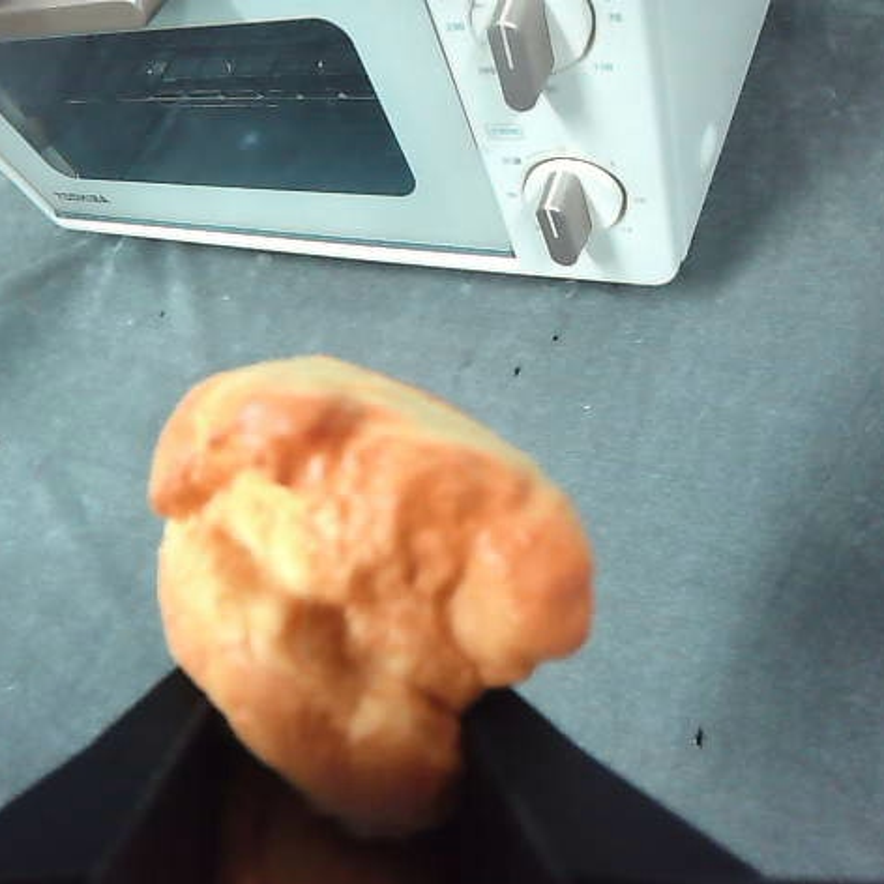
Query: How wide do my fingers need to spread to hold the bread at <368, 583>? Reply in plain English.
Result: Measured across, the bread at <368, 583> comes to 47 mm.
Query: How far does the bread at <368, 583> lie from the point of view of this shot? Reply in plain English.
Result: The range from the camera to the bread at <368, 583> is 86 mm.
